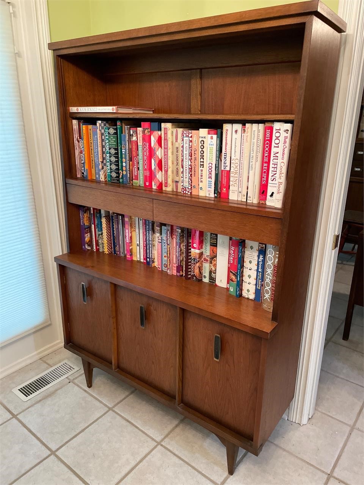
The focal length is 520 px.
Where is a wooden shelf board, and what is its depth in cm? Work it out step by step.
Pixel: (189, 116)
Edges: (68, 114), (294, 116)
Size in the image = sqrt((294 - 68)^2 + (116 - 114)^2) = 226 px
Real size ≈ 81.3 cm
Distance = focal length * real size / size in the image = 520 * 81.3 / 226 = 187.1 cm
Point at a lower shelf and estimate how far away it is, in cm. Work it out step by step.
Pixel: (174, 291)
Edges: (58, 256), (275, 326)
Size in the image = sqrt((275 - 58)^2 + (326 - 256)^2) = 228 px
Real size ≈ 92.0 cm
Distance = focal length * real size / size in the image = 520 * 92.0 / 228 = 209.8 cm
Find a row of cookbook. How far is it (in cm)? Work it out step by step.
Pixel: (189, 158)
Edges: (74, 149), (286, 164)
Size in the image = sqrt((286 - 74)^2 + (164 - 149)^2) = 213 px
Real size ≈ 82.3 cm
Distance = focal length * real size / size in the image = 520 * 82.3 / 213 = 200.9 cm
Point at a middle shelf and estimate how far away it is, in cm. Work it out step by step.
Pixel: (181, 209)
Edges: (67, 188), (280, 226)
Size in the image = sqrt((280 - 67)^2 + (226 - 188)^2) = 216 px
Real size ≈ 83.1 cm
Distance = focal length * real size / size in the image = 520 * 83.1 / 216 = 200.1 cm
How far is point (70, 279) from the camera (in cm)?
242.5
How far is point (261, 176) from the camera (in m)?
1.862
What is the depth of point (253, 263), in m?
2.006
